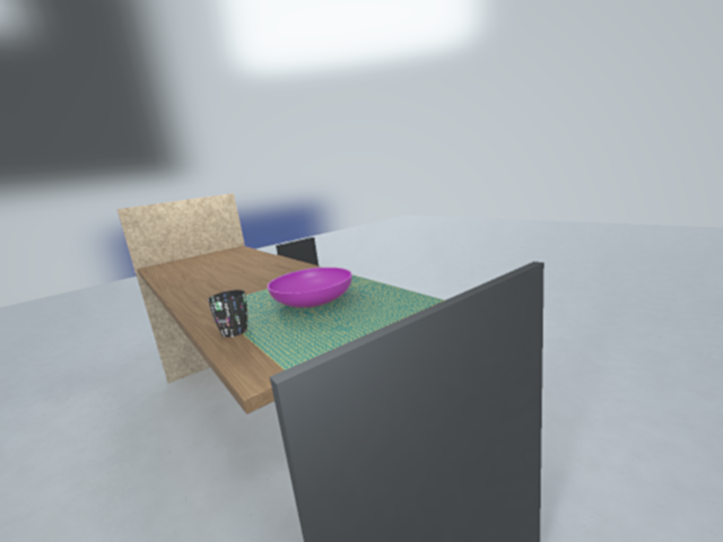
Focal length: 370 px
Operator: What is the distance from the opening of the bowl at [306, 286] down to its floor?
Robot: about 6.2 cm
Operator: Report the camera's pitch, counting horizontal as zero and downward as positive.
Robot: about 15°
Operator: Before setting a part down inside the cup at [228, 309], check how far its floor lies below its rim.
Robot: about 8.9 cm
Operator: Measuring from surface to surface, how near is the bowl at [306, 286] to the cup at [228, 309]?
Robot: about 7.5 cm
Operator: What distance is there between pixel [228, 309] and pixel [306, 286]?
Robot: about 31.0 cm
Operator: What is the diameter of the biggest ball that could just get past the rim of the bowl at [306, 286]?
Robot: about 22.4 cm
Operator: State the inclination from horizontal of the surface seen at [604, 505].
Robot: about 0°
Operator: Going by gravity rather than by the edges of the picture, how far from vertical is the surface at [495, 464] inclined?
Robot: about 0°
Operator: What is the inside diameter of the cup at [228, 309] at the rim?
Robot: about 8.1 cm
